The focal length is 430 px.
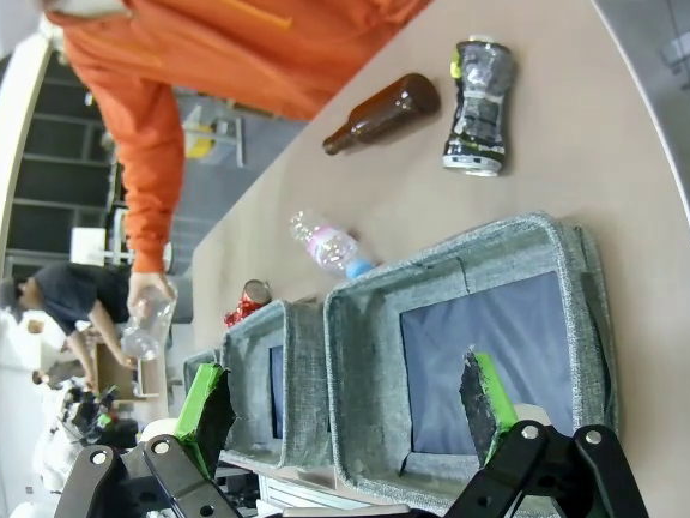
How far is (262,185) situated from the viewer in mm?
867

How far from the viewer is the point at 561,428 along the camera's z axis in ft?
1.036

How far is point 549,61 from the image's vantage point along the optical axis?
13.94 inches

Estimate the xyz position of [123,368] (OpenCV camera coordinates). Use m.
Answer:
(-1.311, 0.648, 2.305)

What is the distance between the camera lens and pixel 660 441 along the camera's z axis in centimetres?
24.7

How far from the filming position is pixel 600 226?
0.313 meters

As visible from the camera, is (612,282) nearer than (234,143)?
Yes

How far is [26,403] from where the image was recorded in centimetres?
366.3

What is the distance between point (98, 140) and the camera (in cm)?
527.2

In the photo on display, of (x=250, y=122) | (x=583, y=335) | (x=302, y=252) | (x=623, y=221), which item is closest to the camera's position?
(x=583, y=335)

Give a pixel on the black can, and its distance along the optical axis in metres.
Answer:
(478, 122), 0.379 metres

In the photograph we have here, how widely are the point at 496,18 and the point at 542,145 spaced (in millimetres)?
164

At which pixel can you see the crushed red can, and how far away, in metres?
[254, 291], 0.792 metres

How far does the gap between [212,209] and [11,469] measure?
3.623 m

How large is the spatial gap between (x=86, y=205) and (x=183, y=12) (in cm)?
555.0

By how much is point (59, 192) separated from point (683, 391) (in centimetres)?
611.5

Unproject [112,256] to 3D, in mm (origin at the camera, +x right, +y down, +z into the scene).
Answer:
(-2854, -48, 4829)

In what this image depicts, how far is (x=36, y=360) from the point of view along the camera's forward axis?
3.903 m

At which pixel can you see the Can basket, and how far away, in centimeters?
(476,245), 34.3 centimeters

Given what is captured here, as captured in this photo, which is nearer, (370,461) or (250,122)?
(370,461)
